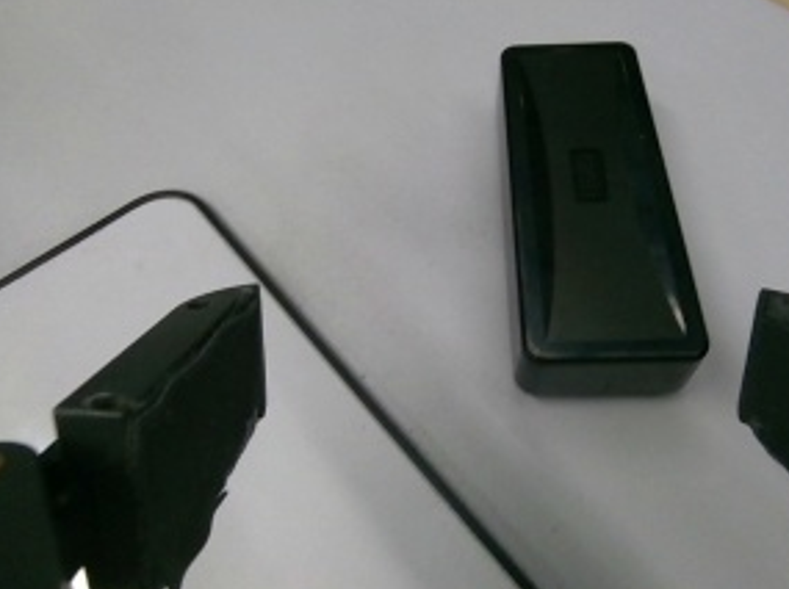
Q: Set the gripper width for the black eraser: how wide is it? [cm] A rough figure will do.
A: 5 centimeters
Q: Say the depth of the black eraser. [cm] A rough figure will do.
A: 18 centimeters
